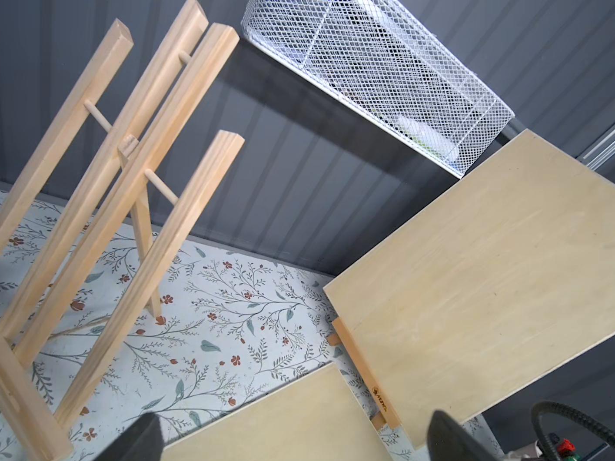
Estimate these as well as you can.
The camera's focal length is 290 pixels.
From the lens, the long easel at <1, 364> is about 24.5 centimetres away.
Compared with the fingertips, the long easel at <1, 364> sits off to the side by 24.5 centimetres to the left.
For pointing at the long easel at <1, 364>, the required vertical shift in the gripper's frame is down.
